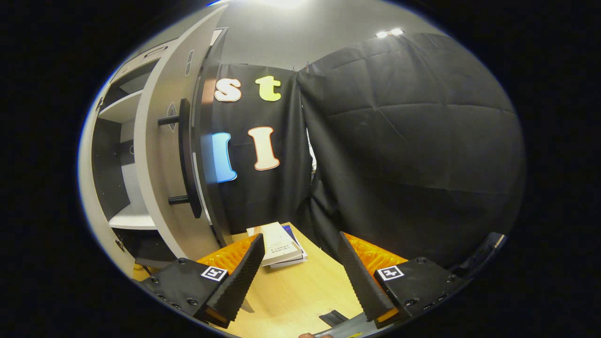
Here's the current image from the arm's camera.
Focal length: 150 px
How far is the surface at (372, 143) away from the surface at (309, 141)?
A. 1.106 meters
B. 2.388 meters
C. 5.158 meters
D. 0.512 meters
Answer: D
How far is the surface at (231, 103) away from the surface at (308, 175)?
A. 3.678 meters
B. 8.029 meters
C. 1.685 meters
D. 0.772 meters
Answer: D
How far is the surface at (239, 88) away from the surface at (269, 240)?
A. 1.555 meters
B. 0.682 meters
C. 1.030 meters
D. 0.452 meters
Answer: C
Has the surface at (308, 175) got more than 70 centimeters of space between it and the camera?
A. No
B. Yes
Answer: B
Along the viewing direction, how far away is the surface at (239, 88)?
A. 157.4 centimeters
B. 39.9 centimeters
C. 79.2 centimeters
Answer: C
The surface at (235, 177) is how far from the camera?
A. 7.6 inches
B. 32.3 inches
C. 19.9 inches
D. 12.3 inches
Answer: B
